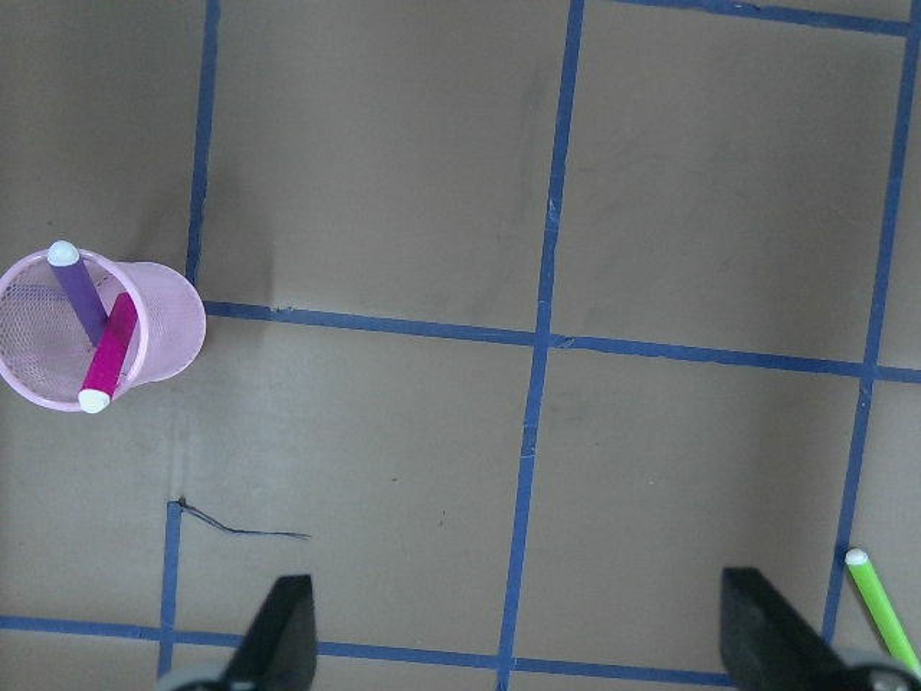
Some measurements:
measured fingertip distance to the pink pen near <101, 382>: 291 millimetres.
